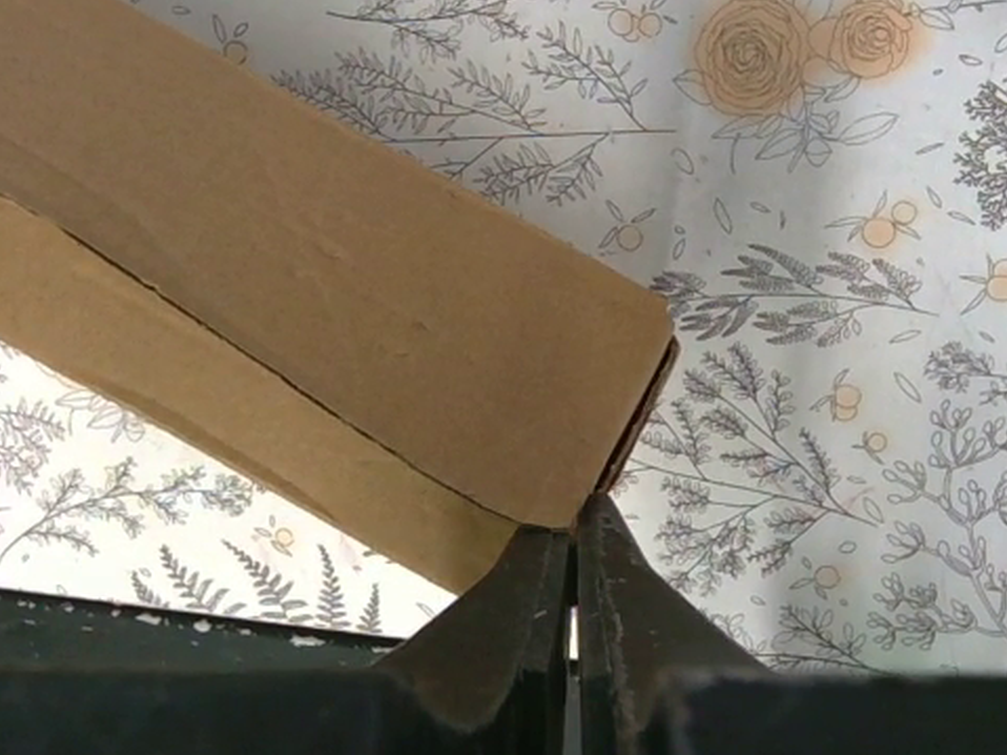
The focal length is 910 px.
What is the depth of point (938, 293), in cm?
32.4
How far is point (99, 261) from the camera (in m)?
0.149
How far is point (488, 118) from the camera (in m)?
0.339
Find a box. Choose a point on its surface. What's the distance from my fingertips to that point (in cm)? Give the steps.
Where the fingertips would meet: at (573, 513), depth: about 14.9 cm
Box: at (225, 259), depth: about 15.1 cm
Forward = object depth - fingertip depth = 15.1 - 14.9 = 0.2 cm
Right of the fingertips: about -5.8 cm
Down from the fingertips: about -4.2 cm
Distance = sqrt(forward^2 + right^2 + down^2) = sqrt(0.2^2 + (-5.8)^2 + (-4.2)^2) = 7.2 cm
